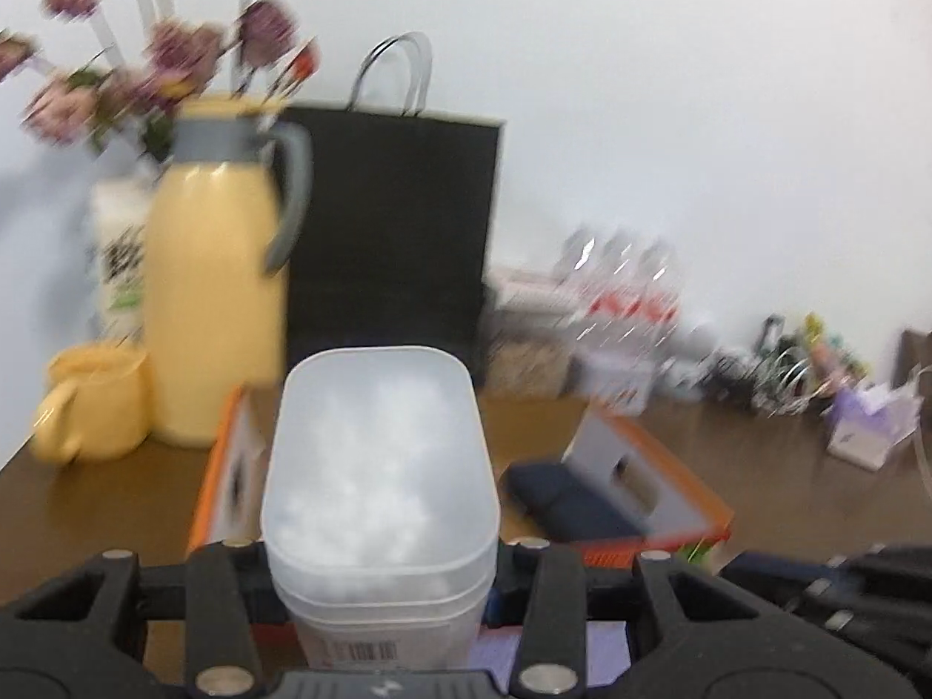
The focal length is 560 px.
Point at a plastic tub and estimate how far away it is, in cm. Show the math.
Position in the image: (381, 502)
Opposite edges: (261, 507), (498, 507)
Span in pixels = 498 − 261 = 237 px
True span ≈ 4.4 cm
Distance = focal length × true span / span in pixels = 560 × 4.4 / 237 = 10.4 cm
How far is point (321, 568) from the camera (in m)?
0.091
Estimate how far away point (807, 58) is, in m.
0.632
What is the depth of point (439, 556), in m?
0.093
